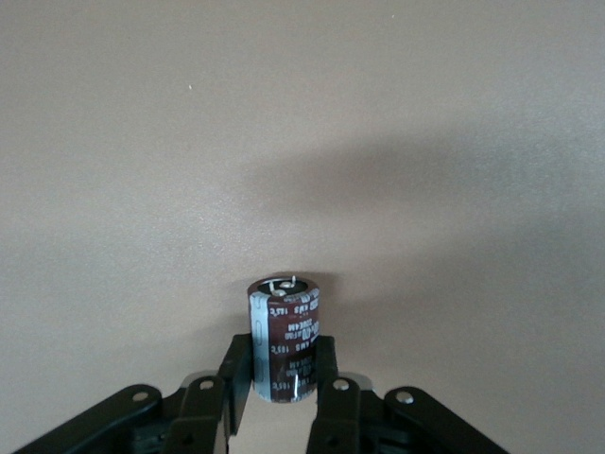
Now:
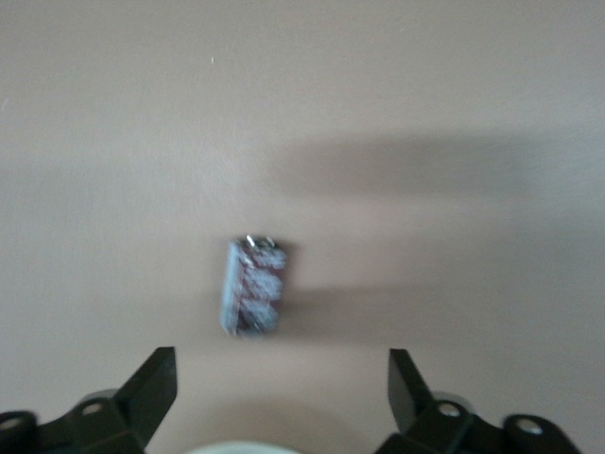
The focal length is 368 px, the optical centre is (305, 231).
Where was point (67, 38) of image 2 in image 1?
[30, 94]
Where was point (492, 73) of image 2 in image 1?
[503, 43]
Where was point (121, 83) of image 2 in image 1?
[94, 131]
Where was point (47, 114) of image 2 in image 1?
[19, 180]
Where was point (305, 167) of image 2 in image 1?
[313, 186]
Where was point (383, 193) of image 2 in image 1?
[406, 199]
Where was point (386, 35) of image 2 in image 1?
[376, 25]
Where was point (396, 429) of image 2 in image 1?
on the gripper
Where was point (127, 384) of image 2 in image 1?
on the gripper
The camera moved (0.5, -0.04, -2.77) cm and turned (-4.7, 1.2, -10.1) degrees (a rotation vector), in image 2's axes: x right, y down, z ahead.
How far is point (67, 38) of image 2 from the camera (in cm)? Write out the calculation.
In image 1: (30, 94)
Lens distortion: small
Corrected for the turn = (30, 94) rotated by (4.7, -1.2, 10.1) degrees = (39, 6)
Disparity in y = 6 - 38 = -32 px
Pixels from centre = 6 - 231 = -225 px
Depth = (focal length * move down - pixels from centre * move ahead) / disparity = (368 * (-0.04) - (-225) * (-2.77)) / (-32) = (-14.72 - 623.25) / (-32) = -637.97 / (-32) = 19.9 cm
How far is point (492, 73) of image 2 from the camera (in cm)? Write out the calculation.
In image 1: (503, 43)
Lens distortion: small
Corrected for the turn = (503, 43) rotated by (4.7, -1.2, 10.1) degrees = (535, 45)
Disparity in x = 535 - 492 = 43 px
Pixels from centre = 535 - 305 = 230 px
Depth = (focal length * move right - pixels from centre * move ahead) / disparity = (368 * 0.5 - 230 * (-2.77)) / 43 = (184 - (-637.1)) / 43 = 821.1 / 43 = 19.1 cm
